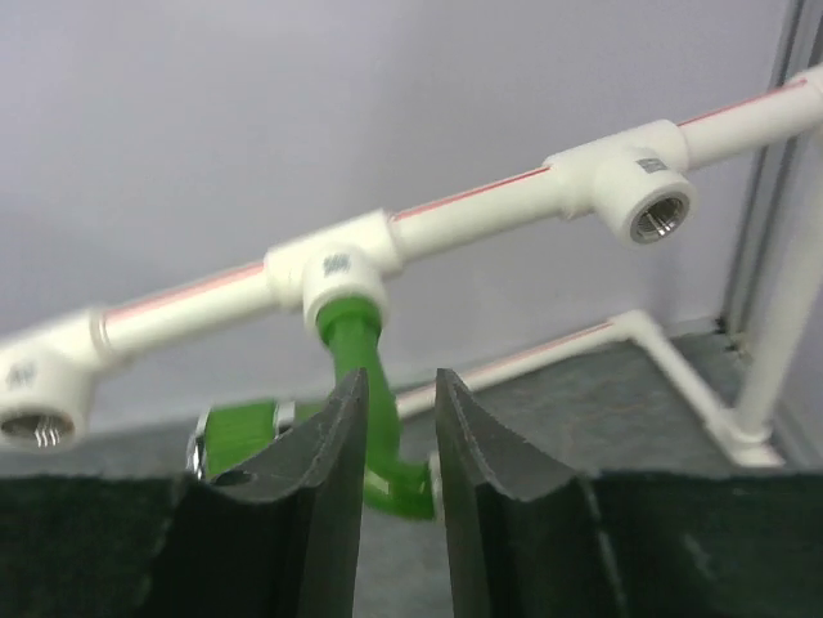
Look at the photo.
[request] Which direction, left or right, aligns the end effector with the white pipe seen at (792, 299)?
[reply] right
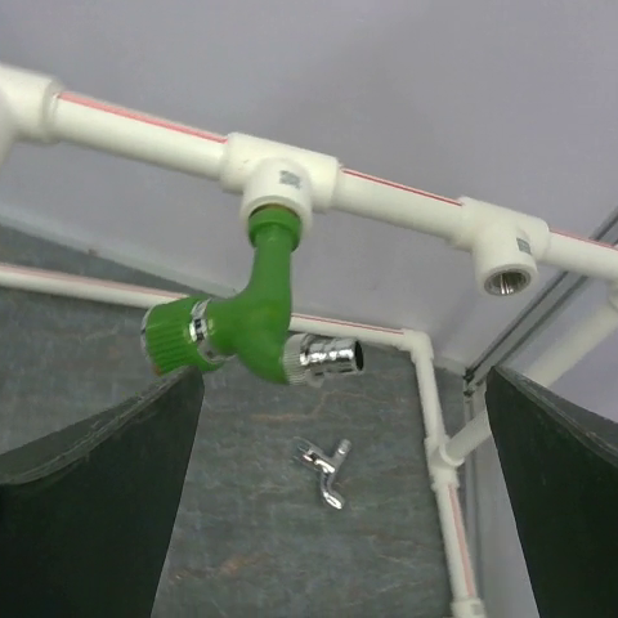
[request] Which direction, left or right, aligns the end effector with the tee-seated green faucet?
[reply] left
